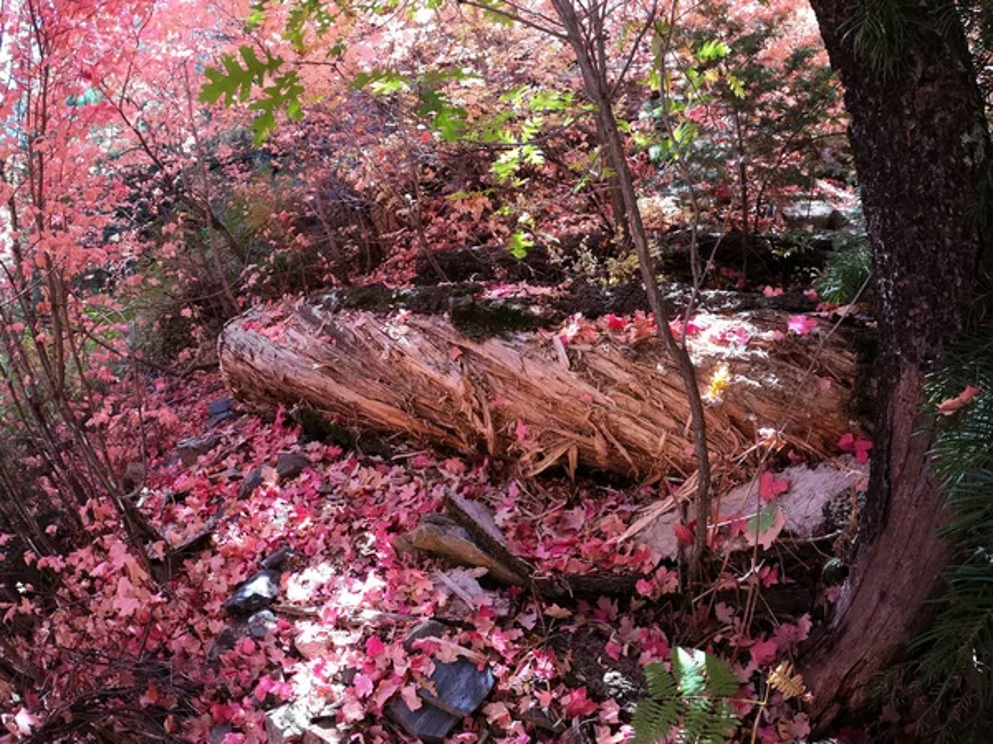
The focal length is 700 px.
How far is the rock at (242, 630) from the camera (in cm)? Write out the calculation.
Edge pixels: (208, 650), (277, 619)
True size ≈ 40.0 cm
Size in the image = √((277 − 208)² + (650 − 619)²) = 76 px
Distance from the camera = focal length × true size / size in the image = 700 × 40.0 / 76 = 368.4 cm
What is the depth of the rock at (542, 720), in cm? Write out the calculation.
Edge pixels: (525, 710), (562, 732)
True size ≈ 17.9 cm
Size in the image = √((562 − 525)² + (732 − 710)²) = 43 px
Distance from the camera = focal length × true size / size in the image = 700 × 17.9 / 43 = 291.4 cm
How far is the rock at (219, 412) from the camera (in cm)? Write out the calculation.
Edge pixels: (207, 416), (234, 401)
True size ≈ 32.2 cm
Size in the image = √((234 − 207)² + (416 − 401)²) = 31 px
Distance from the camera = focal length × true size / size in the image = 700 × 32.2 / 31 = 727.1 cm
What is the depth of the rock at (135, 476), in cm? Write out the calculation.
Edge pixels: (133, 461), (133, 491)
True size ≈ 27.0 cm
Size in the image = 491 − 461 = 30 px
Distance from the camera = focal length × true size / size in the image = 700 × 27.0 / 30 = 630.0 cm
